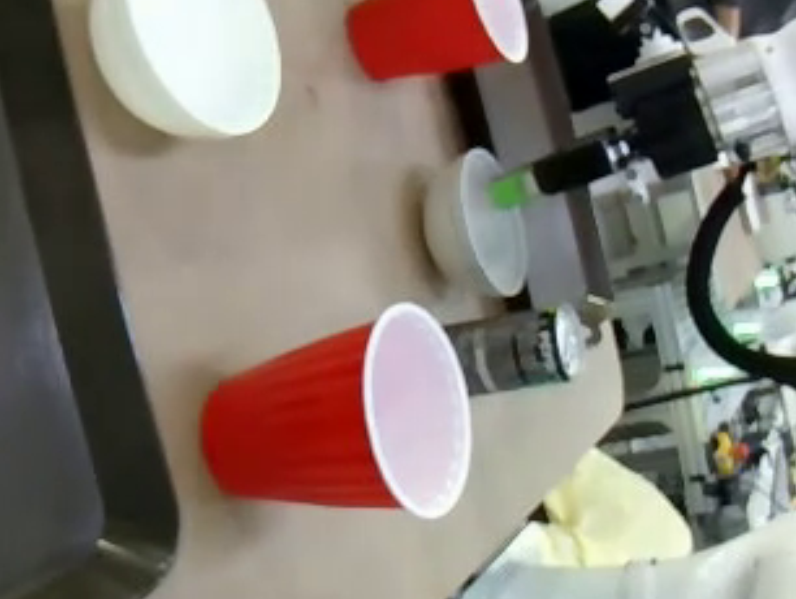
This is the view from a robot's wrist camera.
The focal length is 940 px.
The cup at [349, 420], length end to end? 12.2 cm
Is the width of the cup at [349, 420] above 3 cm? Yes
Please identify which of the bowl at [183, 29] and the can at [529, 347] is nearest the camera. The bowl
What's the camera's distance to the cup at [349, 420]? 39.2 cm
